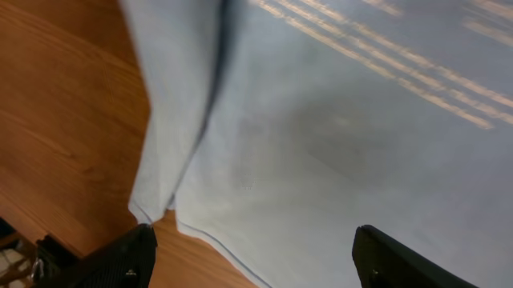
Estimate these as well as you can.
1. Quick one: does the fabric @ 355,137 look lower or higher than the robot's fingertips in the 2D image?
Higher.
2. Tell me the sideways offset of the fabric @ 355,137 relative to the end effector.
0.079 metres right.
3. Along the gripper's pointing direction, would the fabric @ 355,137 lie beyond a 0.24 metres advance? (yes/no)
No.
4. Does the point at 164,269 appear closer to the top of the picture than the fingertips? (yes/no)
No.
